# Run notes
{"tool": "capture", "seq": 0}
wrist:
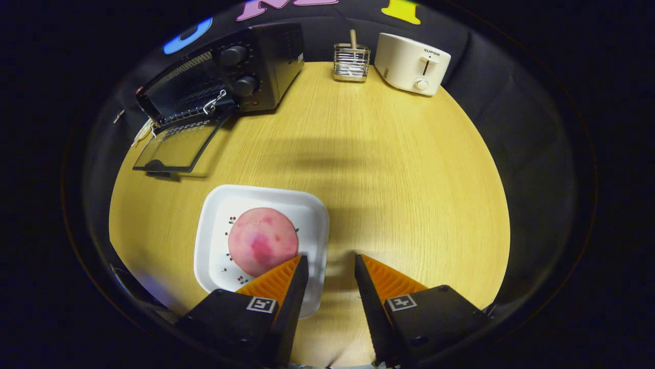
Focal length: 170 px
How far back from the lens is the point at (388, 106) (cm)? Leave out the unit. 24.8
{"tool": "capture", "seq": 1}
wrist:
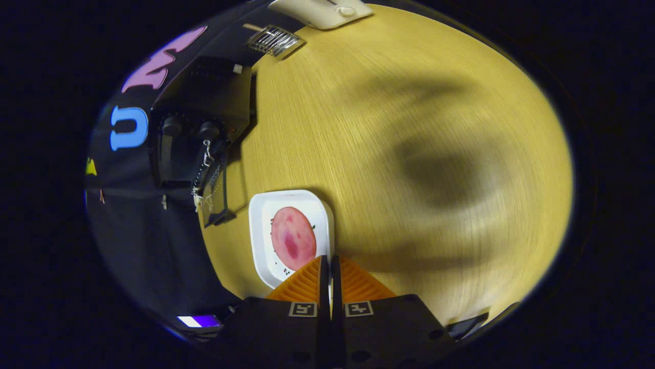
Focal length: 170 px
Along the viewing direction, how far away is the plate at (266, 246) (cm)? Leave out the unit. 23.1
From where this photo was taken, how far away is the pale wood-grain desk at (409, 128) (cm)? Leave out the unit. 12.1
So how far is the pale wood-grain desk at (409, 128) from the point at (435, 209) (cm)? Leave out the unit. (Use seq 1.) 8.0
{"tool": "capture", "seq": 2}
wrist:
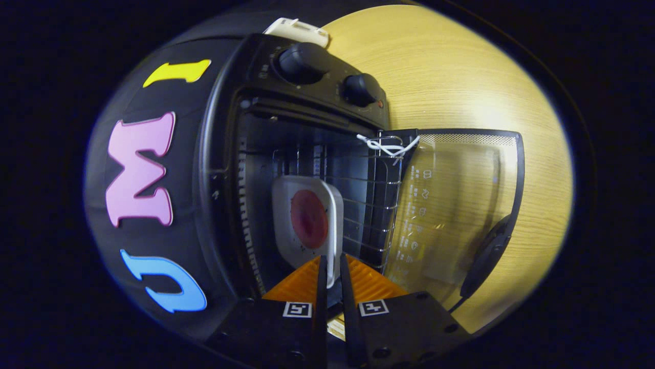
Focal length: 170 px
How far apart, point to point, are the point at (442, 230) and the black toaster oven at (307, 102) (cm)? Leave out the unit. 19.8
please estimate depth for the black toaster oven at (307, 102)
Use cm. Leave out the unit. 9.7
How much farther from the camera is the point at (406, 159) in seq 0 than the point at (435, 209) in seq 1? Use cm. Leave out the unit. 8.4
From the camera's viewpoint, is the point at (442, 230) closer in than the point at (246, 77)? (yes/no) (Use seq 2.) No.
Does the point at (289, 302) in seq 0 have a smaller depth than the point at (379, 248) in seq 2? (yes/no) Yes.
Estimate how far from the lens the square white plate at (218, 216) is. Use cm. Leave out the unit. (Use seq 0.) 17.1
